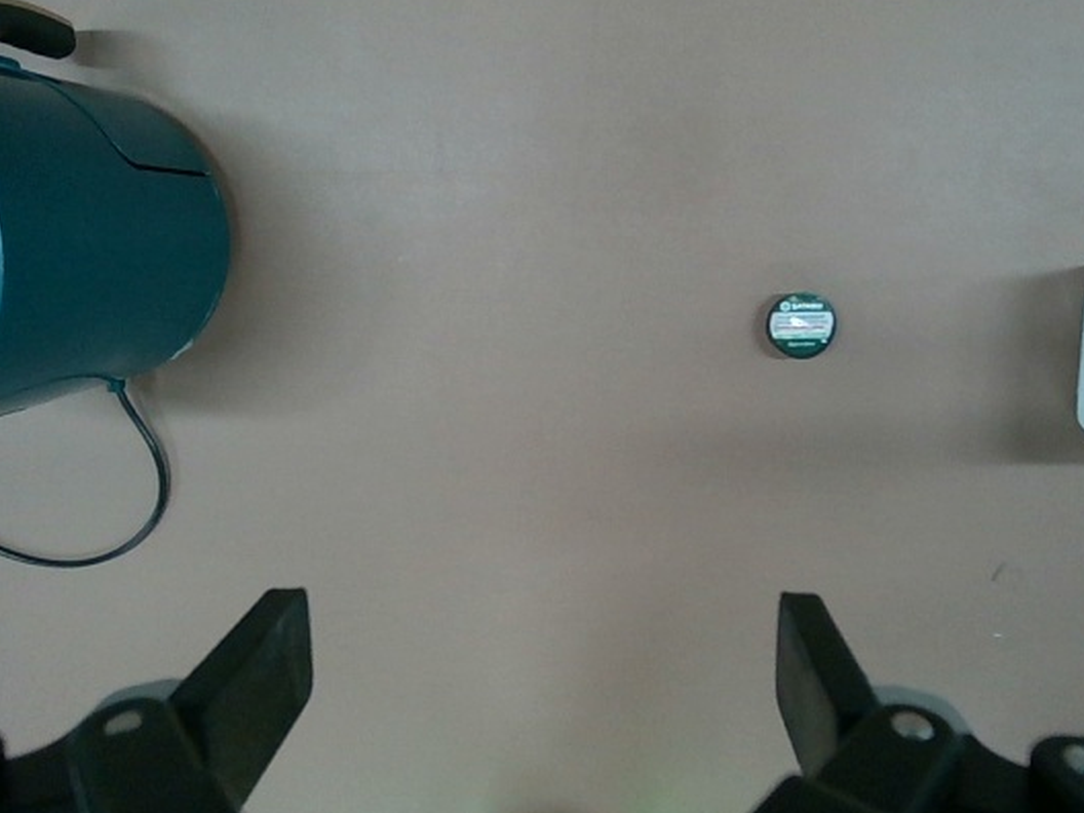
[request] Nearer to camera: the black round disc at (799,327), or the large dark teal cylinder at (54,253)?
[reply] The large dark teal cylinder is closer.
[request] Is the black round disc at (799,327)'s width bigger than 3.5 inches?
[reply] Nope.
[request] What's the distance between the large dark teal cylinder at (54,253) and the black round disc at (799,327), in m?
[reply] About 0.502 meters, straight-line.
